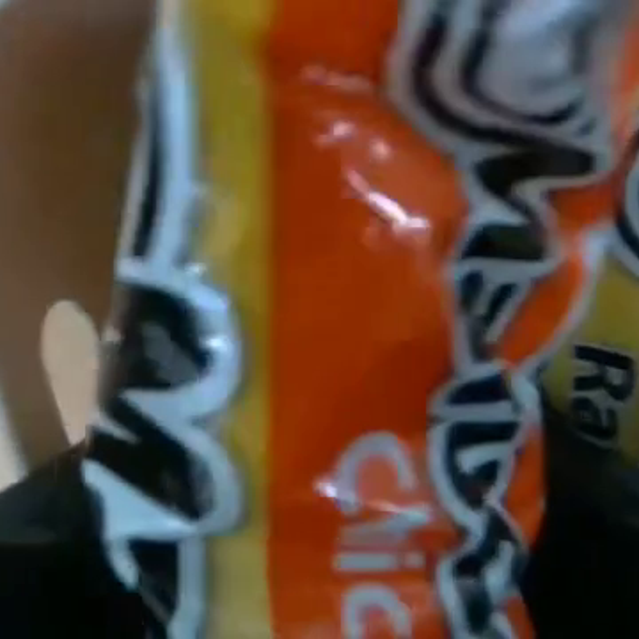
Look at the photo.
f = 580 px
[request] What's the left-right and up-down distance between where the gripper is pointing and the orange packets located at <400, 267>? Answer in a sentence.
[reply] In its own frame, the gripper should go toward the orange packets located at <400, 267> by 0.3 cm right and 4.1 cm up.
